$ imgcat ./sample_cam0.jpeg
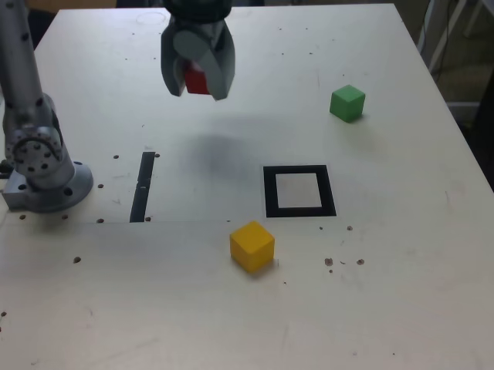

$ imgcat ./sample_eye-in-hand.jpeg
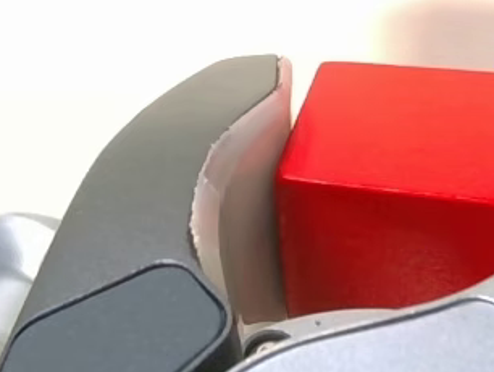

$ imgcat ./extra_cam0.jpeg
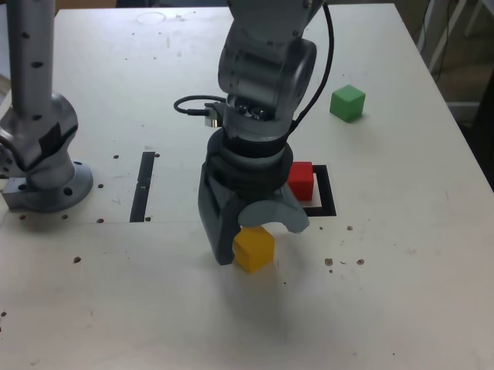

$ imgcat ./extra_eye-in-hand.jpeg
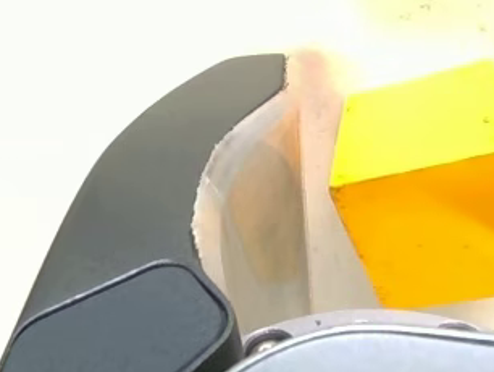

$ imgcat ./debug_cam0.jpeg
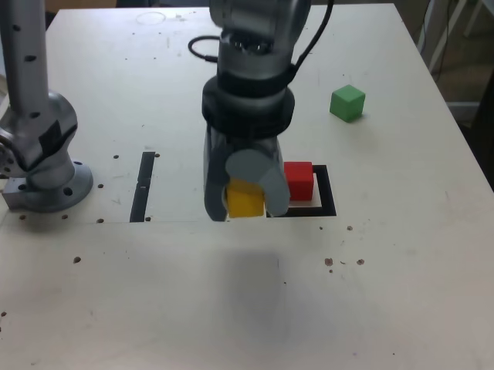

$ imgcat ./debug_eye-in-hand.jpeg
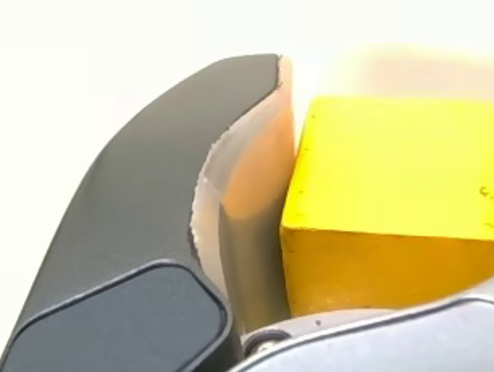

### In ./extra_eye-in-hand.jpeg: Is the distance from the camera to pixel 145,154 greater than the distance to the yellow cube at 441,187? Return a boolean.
False

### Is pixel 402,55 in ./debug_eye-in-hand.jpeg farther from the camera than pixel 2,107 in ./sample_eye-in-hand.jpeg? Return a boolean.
False

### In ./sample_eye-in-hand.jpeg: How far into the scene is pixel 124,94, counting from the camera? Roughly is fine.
11 inches

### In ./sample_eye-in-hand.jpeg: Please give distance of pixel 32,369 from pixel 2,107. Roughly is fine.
10 inches

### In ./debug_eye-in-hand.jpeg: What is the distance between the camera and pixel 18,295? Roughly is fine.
13 inches

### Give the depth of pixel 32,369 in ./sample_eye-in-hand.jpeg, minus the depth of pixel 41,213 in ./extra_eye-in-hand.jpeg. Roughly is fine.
-6 inches

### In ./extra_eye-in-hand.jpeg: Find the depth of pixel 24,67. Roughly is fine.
7 inches

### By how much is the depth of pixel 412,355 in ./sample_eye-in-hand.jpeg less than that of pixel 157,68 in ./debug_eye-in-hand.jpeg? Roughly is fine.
7 inches

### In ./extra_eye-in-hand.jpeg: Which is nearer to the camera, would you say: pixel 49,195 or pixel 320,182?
Pixel 320,182

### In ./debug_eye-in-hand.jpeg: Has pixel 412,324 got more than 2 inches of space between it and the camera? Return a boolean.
True

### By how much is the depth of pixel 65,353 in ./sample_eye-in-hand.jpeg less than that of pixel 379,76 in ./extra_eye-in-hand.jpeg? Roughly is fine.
4 inches

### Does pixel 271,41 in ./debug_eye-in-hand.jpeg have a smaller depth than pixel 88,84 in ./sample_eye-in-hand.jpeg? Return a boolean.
True

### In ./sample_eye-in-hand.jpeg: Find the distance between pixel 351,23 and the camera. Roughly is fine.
9 inches

